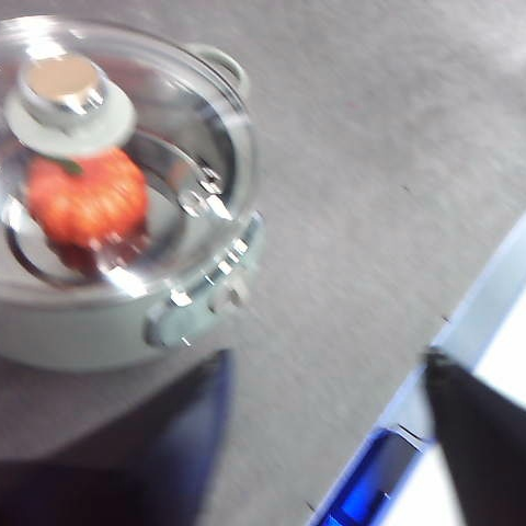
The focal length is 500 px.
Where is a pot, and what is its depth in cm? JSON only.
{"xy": [125, 300], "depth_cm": 30.3}
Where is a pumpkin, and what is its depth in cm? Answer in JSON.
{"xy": [86, 202], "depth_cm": 36.2}
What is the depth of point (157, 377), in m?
0.415
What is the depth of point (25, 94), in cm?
28.4
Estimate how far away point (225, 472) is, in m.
0.391
